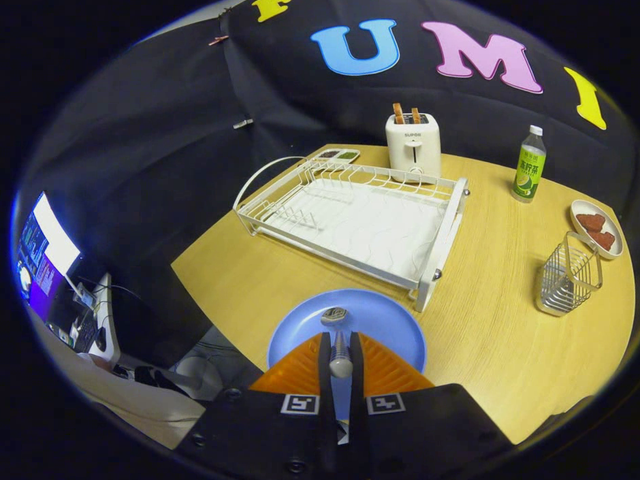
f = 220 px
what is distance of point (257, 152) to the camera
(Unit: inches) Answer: 36.9 in
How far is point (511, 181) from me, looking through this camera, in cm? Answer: 41.3 cm
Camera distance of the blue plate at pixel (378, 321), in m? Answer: 0.265 m
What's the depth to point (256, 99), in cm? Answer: 78.3 cm
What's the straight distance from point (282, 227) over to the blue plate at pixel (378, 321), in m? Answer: 0.309 m
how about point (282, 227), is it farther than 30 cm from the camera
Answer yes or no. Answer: yes
